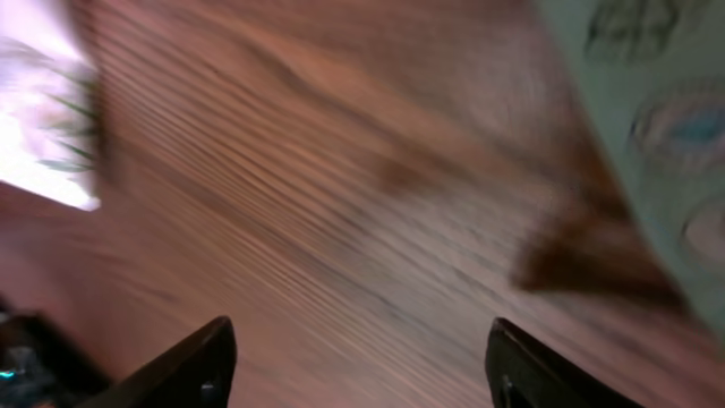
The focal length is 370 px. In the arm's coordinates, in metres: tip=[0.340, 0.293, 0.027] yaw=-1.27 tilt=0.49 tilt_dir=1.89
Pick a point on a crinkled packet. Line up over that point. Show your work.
Crinkled packet: pixel (49, 141)
Where the gripper would land: (408, 267)
Error right in the image ≈ -0.168 m
Error up in the image ≈ 0.027 m
Image right, in the arm's axes = (cos(yaw), sin(yaw)) = (cos(-1.27), sin(-1.27)) = (0.296, -0.955)
Image up, in the arm's axes = (-sin(yaw), cos(yaw)) = (0.955, 0.296)
Move = error right × image right + error up × image up = -0.168 × (0.296, -0.955) + 0.027 × (0.955, 0.296) = (-0.024, 0.168) m
New position = tip + move = (0.340, 0.293) + (-0.024, 0.168) = (0.316, 0.461) m
Distance to move = √((-0.024)² + 0.168²) = 0.170 m
Lined up before moving (within 0.02 m)? 0.170 ≥ 0.02, so no
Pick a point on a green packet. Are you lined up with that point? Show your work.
Green packet: pixel (638, 44)
Where the gripper would land: (408, 267)
Error right in the image ≈ 0.046 m
Error up in the image ≈ 0.070 m
Image right, in the arm's axes = (cos(yaw), sin(yaw)) = (cos(-1.27), sin(-1.27)) = (0.296, -0.955)
Image up, in the arm's axes = (-sin(yaw), cos(yaw)) = (0.955, 0.296)
Move = error right × image right + error up × image up = 0.046 × (0.296, -0.955) + 0.070 × (0.955, 0.296) = (0.080, -0.023) m
New position = tip + move = (0.340, 0.293) + (0.080, -0.023) = (0.420, 0.270) m
Distance to move = √(0.080² + (-0.023)²) = 0.083 m
Lined up (within 0.02 m)? 0.083 ≥ 0.02, so no
